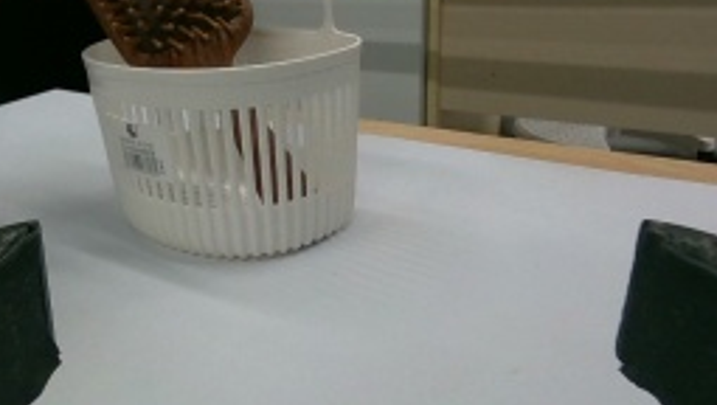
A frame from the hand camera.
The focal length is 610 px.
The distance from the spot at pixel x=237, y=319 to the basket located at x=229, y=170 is 72 millimetres.
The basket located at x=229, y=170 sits 289 millimetres from the camera.
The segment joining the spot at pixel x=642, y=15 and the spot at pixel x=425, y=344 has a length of 1261 millimetres.
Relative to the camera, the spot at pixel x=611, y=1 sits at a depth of 1321 millimetres.
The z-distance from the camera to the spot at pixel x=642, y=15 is 1307 millimetres.
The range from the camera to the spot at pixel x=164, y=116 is 278 millimetres.
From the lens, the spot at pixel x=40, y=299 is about 81 millimetres away.
